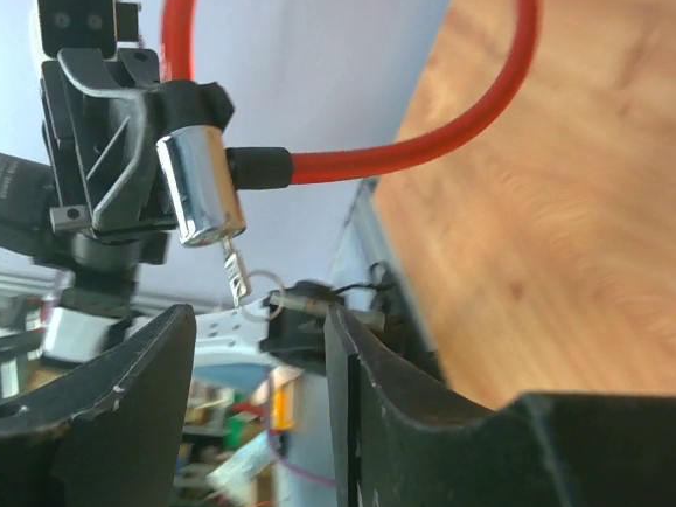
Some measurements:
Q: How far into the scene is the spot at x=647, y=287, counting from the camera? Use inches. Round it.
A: 12
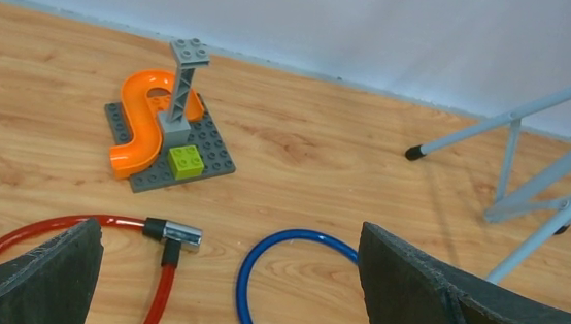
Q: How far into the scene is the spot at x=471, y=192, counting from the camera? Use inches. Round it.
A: 27
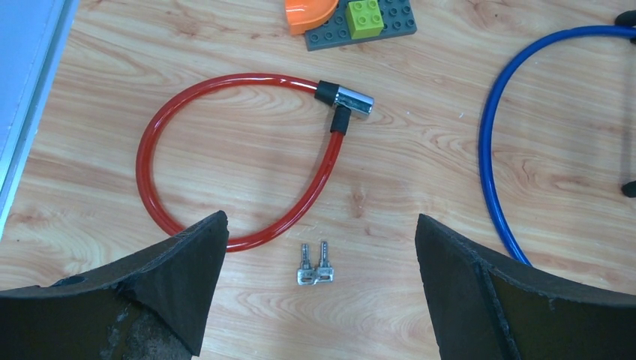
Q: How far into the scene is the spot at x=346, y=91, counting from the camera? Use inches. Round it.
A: 13
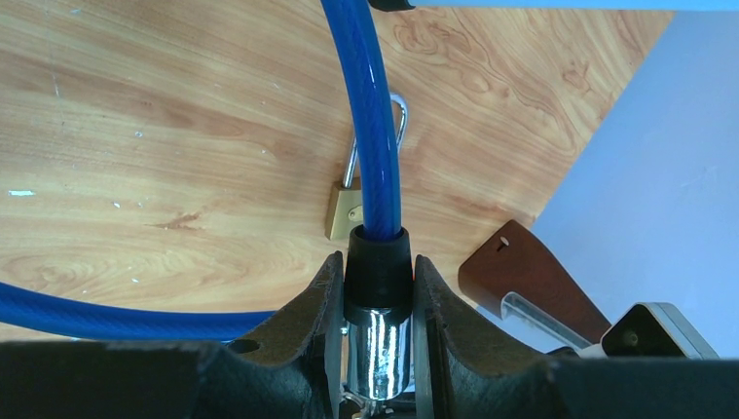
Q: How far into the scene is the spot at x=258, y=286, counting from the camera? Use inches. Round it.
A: 13
